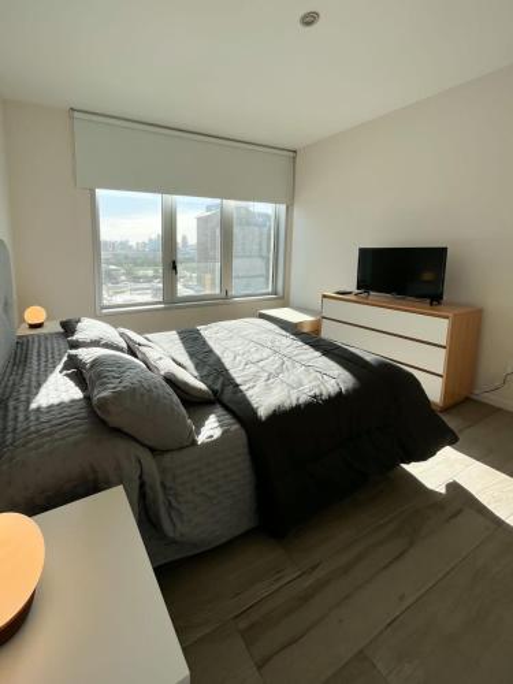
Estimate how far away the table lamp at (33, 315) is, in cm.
291.0
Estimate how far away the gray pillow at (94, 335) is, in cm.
194.1
